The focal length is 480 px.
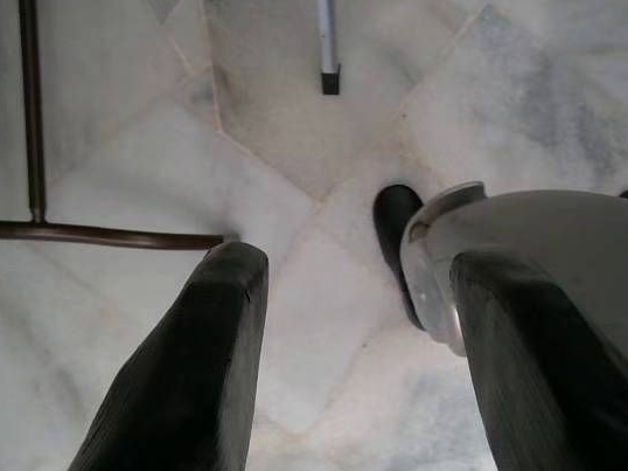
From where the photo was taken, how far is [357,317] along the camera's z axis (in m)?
0.630

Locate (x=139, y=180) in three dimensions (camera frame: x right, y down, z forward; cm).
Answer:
(-23.4, -7.4, 64.8)

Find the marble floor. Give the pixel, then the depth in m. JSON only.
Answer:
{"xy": [302, 130], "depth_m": 0.619}

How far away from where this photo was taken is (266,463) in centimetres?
66.1

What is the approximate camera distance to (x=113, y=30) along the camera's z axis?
0.636 m

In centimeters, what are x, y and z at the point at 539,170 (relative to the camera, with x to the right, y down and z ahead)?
(28.8, -8.3, 59.6)

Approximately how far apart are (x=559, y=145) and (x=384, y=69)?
242mm

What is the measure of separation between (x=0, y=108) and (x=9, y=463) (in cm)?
50.9

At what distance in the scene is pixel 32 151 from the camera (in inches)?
20.60

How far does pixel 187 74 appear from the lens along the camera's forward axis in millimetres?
630

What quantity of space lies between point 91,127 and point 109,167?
0.058 metres

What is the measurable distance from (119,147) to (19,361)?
34.0cm

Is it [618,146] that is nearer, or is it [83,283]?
[618,146]

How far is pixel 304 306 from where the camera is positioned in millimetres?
636

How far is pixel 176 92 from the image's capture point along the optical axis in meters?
0.634

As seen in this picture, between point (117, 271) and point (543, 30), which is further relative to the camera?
point (117, 271)

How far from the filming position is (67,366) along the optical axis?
0.681m
